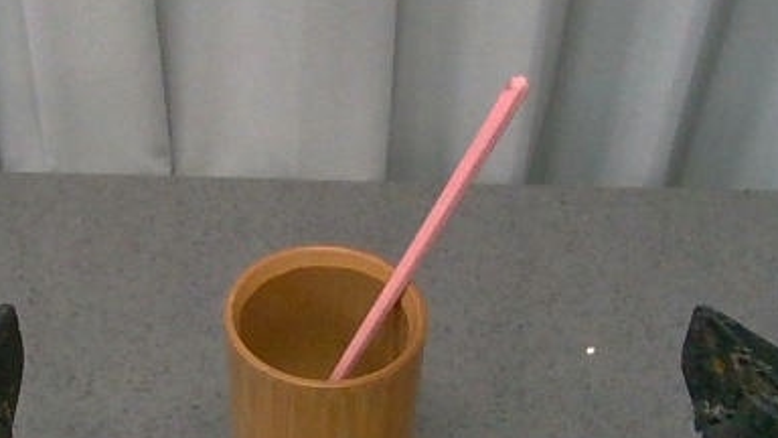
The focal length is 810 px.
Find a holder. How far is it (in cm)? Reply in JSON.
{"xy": [325, 428], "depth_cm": 30.0}
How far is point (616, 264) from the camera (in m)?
0.548
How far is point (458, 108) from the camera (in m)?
0.627
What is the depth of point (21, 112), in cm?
62.9
